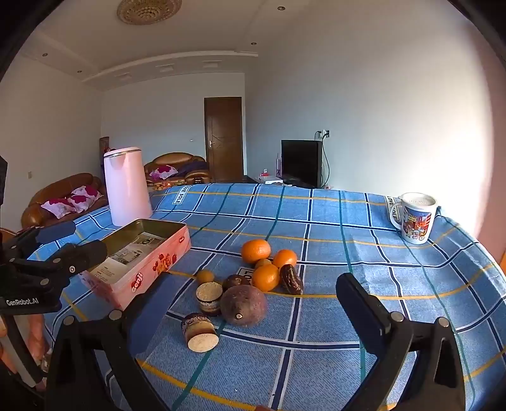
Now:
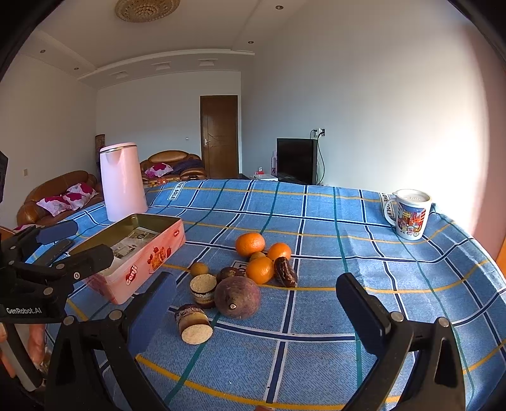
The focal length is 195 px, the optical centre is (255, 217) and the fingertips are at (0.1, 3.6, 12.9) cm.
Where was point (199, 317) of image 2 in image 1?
[205, 326]
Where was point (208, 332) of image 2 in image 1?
[214, 340]
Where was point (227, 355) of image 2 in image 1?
[233, 363]
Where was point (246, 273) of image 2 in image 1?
[252, 281]
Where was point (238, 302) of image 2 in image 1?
[244, 311]
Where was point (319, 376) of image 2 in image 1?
[323, 383]
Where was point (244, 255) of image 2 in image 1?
[250, 262]
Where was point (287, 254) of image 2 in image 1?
[293, 261]
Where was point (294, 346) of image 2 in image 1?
[300, 354]
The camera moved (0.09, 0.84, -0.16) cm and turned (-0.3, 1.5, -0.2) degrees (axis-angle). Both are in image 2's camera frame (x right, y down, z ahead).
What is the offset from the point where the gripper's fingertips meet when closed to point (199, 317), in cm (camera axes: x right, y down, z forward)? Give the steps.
Match in image 1: (205, 326)
Lens distortion: too large to triangulate
Depth ≈ 16.6 cm
Right of the camera ≈ -5.5 cm
Down from the camera ≈ 9.7 cm
Offset = (right, down, depth) - fingertips = (-5.5, 9.7, 16.6) - (0.1, 3.6, 12.9) = (-5.6, 6.1, 3.7) cm
Between the fingers? no
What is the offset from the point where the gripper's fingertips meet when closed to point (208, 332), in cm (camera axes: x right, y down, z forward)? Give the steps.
Match in image 1: (214, 340)
Lens distortion: too large to triangulate
Depth ≈ 16.5 cm
Right of the camera ≈ -4.6 cm
Down from the camera ≈ 11.3 cm
Offset = (right, down, depth) - fingertips = (-4.6, 11.3, 16.5) - (0.1, 3.6, 12.9) = (-4.7, 7.7, 3.6) cm
Between the fingers? no
